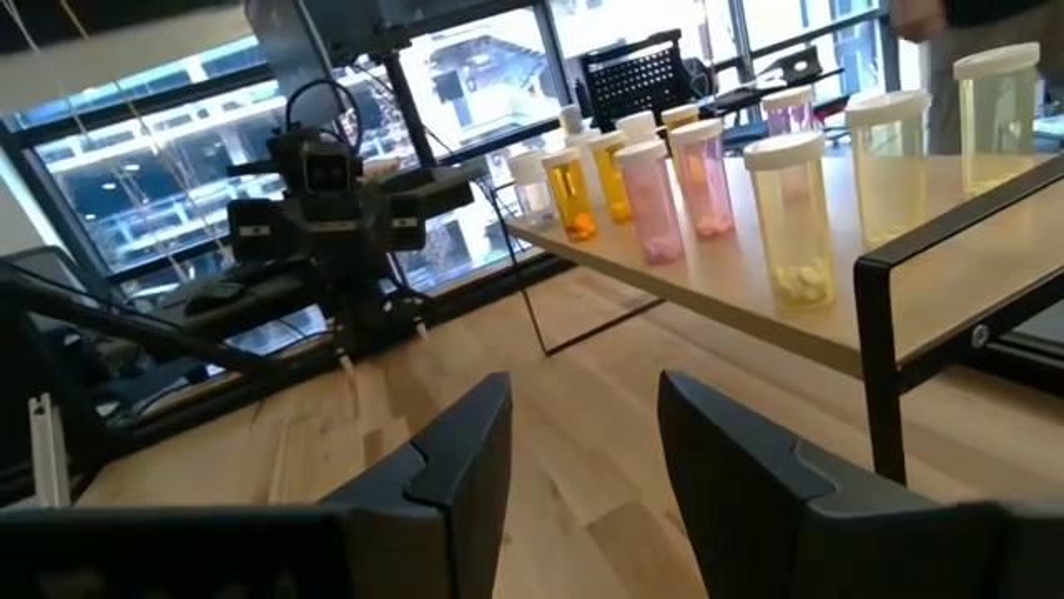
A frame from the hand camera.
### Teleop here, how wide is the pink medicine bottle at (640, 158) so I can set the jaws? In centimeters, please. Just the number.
2.2

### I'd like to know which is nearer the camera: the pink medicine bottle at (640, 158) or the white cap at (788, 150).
white cap

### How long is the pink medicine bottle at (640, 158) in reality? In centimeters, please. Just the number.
6.4

